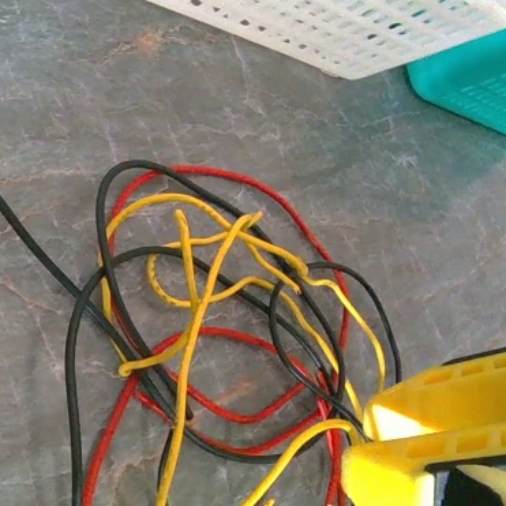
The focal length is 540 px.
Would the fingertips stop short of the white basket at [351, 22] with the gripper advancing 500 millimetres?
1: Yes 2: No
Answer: 2
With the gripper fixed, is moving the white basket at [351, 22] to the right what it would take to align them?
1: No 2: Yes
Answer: 1
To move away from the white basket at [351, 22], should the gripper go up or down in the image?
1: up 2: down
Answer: 2
